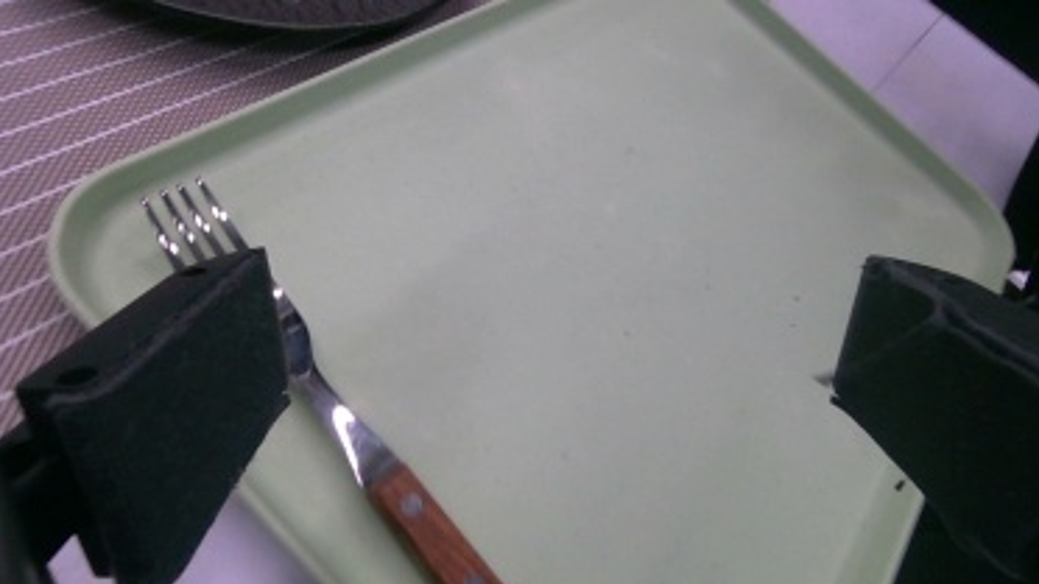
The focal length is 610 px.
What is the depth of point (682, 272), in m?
0.251
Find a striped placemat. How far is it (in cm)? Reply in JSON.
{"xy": [74, 79], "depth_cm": 20.1}
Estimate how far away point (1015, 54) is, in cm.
47.0
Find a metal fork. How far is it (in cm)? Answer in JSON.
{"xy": [196, 230], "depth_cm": 18.9}
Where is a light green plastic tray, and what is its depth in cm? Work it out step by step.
Location: (571, 202)
Opposite edges: (310, 83), (918, 511)
Span in pixels = √((918 - 310)² + (511 - 83)²) = 744 px
True span ≈ 27.3 cm
Distance from the camera = focal length × true span / span in pixels = 610 × 27.3 / 744 = 22.4 cm
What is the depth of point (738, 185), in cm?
28.8
